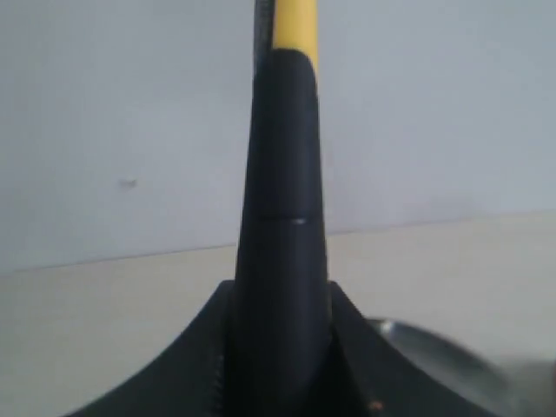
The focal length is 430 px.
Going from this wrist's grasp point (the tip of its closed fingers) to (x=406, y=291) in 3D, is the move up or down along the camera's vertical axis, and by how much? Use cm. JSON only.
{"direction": "down", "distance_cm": 7.4}

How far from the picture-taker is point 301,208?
84mm

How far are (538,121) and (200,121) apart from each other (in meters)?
0.35

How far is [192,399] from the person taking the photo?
63 millimetres

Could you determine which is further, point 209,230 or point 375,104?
point 209,230

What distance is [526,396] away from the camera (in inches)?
13.46

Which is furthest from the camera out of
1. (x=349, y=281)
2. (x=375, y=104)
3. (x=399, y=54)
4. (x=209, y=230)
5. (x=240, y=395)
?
(x=209, y=230)

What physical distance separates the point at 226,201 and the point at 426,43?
11.38 inches

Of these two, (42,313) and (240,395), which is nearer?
(240,395)

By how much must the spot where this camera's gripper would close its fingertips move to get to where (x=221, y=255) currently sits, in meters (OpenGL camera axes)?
(-0.076, -0.056, -0.472)

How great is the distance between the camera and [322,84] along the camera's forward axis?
1.411ft

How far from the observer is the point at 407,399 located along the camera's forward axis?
0.200 feet

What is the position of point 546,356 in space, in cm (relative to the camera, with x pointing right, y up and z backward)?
(23.0, -13.9, -36.6)

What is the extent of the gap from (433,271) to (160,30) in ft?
1.24

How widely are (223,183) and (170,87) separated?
0.13 metres

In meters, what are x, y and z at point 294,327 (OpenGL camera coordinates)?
(0.003, -0.024, -0.075)

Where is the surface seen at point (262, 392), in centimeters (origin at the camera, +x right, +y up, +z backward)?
(-0.2, -3.1, -6.7)

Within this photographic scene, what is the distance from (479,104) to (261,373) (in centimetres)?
43.1

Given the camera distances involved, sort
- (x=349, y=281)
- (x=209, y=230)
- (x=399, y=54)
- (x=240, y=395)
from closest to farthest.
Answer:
(x=240, y=395) < (x=399, y=54) < (x=349, y=281) < (x=209, y=230)

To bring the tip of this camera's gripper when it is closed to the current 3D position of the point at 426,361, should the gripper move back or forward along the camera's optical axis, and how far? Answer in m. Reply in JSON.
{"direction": "forward", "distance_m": 0.252}

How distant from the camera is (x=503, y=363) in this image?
369mm

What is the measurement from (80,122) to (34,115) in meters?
0.05

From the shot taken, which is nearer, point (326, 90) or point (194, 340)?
point (194, 340)

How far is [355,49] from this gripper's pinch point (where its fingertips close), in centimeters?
34.1

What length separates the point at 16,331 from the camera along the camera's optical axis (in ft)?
1.85

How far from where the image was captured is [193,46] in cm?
41.9

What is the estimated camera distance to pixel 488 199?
1.656ft
